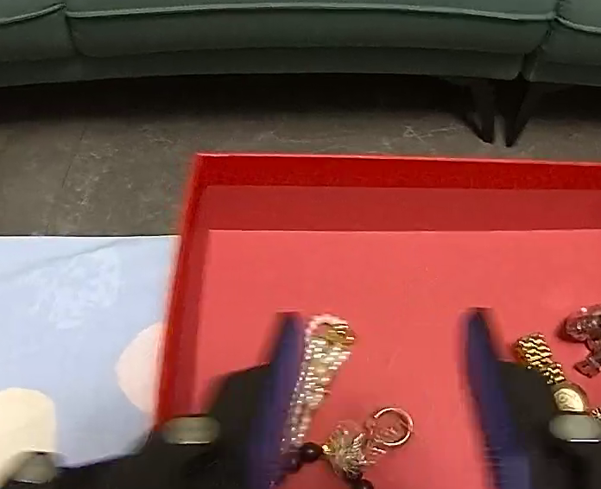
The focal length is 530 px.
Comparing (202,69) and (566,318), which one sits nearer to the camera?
(566,318)

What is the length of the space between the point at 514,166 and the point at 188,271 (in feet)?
0.511

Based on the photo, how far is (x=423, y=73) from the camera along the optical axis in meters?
0.767

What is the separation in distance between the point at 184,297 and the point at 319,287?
2.68 inches

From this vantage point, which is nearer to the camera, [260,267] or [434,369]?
[434,369]

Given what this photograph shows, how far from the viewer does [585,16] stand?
0.645 meters

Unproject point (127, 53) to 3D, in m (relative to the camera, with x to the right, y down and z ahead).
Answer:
(-0.249, -0.258, 0.688)

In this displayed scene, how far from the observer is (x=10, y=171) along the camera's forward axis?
0.862 m

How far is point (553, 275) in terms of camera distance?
0.251 meters

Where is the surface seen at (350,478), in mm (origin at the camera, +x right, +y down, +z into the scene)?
(16, 87, 186)

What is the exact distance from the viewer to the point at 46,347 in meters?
0.222

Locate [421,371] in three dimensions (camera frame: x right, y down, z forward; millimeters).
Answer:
(50, 54, 219)

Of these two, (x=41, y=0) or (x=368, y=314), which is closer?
(x=368, y=314)

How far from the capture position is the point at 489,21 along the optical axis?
0.658 meters

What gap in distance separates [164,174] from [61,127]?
0.269 metres

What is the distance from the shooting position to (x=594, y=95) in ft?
3.445

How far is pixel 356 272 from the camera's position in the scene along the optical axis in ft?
0.827

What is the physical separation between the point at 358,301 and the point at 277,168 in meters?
0.070

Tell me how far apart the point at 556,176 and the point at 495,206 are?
3.5 cm

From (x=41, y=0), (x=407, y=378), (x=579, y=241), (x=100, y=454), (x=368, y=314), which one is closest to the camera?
(x=100, y=454)

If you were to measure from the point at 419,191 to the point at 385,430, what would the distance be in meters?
0.112

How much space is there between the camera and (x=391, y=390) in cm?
21.3

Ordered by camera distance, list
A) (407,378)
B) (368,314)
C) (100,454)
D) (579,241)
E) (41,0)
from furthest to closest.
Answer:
(41,0)
(579,241)
(368,314)
(407,378)
(100,454)
